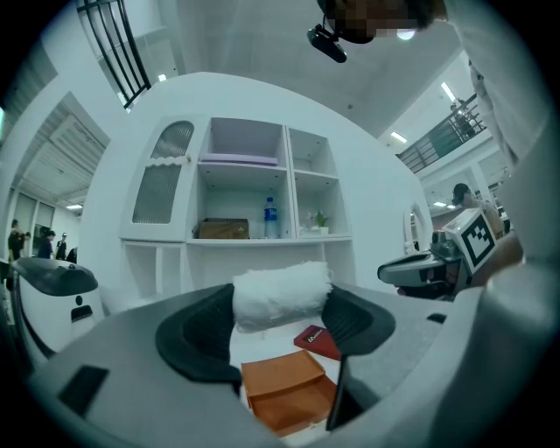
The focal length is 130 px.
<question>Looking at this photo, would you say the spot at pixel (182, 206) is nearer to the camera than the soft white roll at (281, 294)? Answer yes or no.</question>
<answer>No</answer>
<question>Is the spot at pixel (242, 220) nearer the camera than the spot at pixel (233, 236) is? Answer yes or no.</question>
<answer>No</answer>
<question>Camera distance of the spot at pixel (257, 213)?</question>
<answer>74.4cm</answer>
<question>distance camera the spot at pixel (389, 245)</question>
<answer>93.8cm</answer>
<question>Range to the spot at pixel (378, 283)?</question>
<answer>82.4cm</answer>
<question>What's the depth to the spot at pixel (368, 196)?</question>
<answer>100.1cm</answer>
